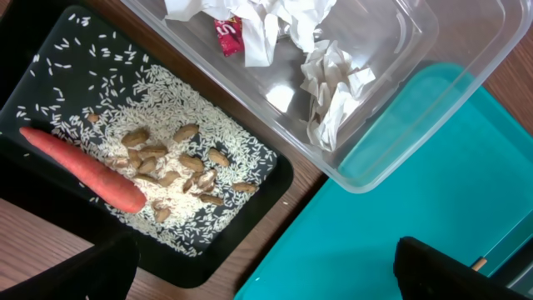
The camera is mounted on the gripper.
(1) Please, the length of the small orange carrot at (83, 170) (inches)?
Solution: 5.3 in
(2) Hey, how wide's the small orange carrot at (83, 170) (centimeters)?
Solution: 2.4 cm
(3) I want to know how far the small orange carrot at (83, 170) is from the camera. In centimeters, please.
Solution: 26.2 cm
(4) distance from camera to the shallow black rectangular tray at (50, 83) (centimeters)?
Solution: 25.2 cm
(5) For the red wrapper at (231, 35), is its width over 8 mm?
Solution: yes
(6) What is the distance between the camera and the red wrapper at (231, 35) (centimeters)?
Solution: 22.7 cm
